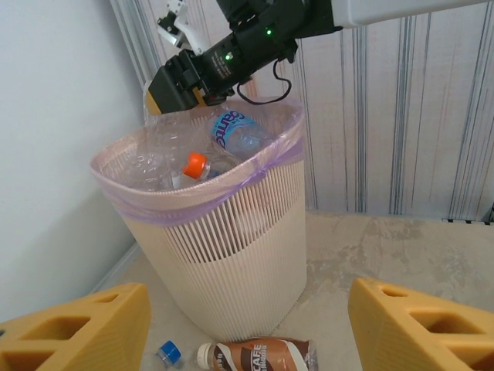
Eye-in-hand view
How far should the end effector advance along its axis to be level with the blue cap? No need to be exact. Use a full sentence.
The along-axis distance from the fingertips to the blue cap works out to 21 centimetres.
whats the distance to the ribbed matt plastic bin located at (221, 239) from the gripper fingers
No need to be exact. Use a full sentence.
From the fingertips, the distance to the ribbed matt plastic bin comes to 24 centimetres.
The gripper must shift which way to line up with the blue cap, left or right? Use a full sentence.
To grasp the blue cap, the jaws have to slide left.
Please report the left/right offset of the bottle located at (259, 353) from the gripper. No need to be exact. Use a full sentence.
I need to move sideways to line up with the bottle located at (259, 353), and the move is 2 centimetres to the right.
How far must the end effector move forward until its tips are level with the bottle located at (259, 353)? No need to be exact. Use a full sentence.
Looking down the gripper's axis, the fingertips are behind the bottle located at (259, 353) by 18 centimetres.
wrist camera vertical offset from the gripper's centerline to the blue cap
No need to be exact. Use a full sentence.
To bring the jaws onto the blue cap vertically in the wrist view, the gripper should travel 33 centimetres down.
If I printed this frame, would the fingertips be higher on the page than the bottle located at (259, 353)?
Yes.
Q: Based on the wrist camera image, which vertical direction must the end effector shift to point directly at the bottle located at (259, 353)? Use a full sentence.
In image space, the end effector points at the bottle located at (259, 353) after moving down.
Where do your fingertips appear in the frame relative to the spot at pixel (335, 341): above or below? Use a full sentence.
In the frame, the fingertips are above the spot at pixel (335, 341).
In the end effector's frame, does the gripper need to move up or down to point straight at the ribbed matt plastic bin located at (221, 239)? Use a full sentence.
In the gripper's own frame, the vertical direction toward the ribbed matt plastic bin located at (221, 239) is down.
